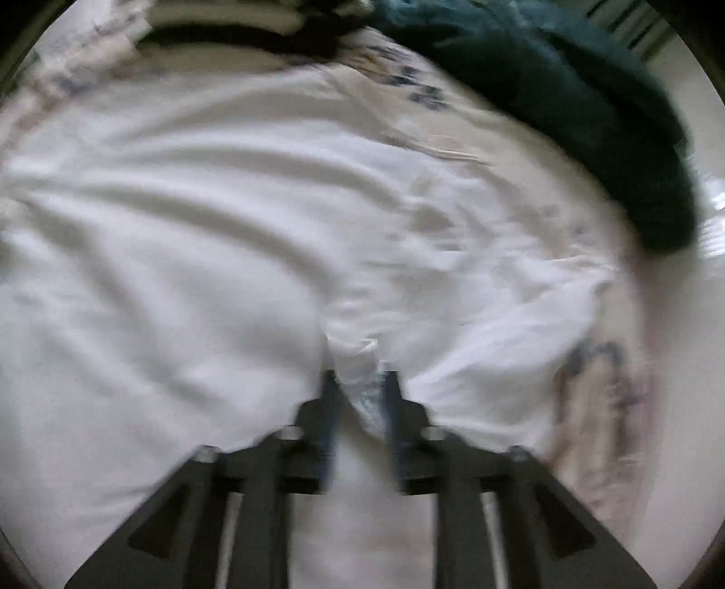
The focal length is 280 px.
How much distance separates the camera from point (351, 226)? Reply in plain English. It's 5.8 inches away.
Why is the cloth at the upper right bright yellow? It isn't yellow; the cloth at the upper right is dark teal.
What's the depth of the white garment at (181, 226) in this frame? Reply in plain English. Somewhere near 4.5 inches.
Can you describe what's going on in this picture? A two-fingered black gripper is reaching toward a rumpled white cloth item, which looks like a garment, spread over a pale floral fabric. A dark teal cloth lies at the upper right, and a bunched cloth with dark and pale bands is at the top. The view is somewhat blurry, with dark rounded corners.
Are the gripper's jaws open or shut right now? Partly open
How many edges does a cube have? A cube has twelve edges.
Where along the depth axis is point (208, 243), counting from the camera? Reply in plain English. 4.6 inches, roughly.
